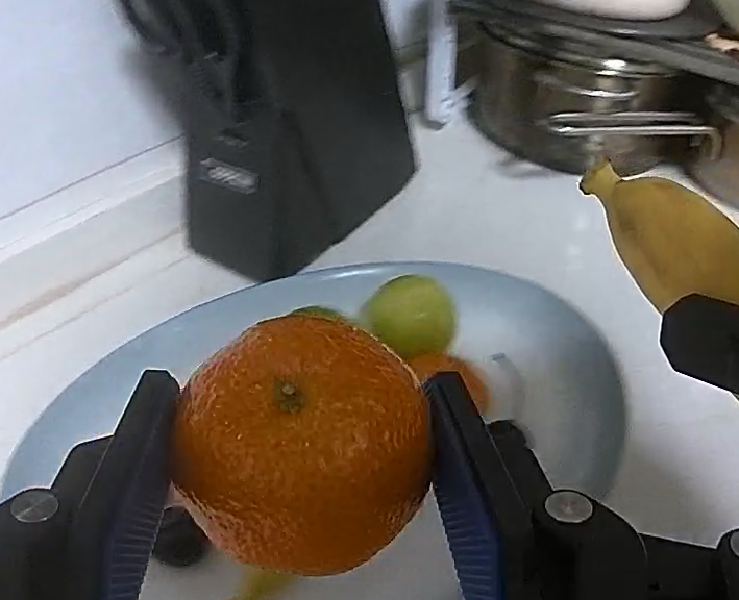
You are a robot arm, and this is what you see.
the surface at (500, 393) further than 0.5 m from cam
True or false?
false
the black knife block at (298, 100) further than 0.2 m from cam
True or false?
true
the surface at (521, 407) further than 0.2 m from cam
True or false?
true
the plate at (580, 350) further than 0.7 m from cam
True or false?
false
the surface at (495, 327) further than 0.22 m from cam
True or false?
true
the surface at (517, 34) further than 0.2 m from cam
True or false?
true
